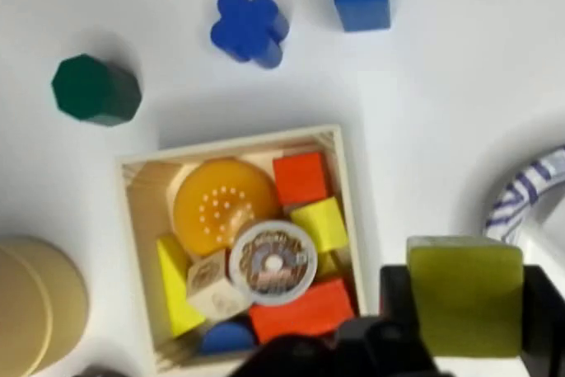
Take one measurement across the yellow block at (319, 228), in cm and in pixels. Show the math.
Actual size ≈ 3.0 cm
Opposite edges: (312, 204), (327, 251)
Apparent size = √((327 − 312)² + (251 − 204)²) = 49 px
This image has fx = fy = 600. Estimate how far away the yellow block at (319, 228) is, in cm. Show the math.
Distance from the camera = focal length × actual size / apparent size = 600 × 3.0 / 49 = 36.7 cm
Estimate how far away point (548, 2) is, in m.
0.380
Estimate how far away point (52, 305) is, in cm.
37.4
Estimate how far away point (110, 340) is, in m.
0.420
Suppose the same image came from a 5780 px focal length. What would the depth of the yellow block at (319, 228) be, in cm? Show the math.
Distance from the camera = focal length × actual size / apparent size = 5780 × 3.0 / 49 = 353.9 cm
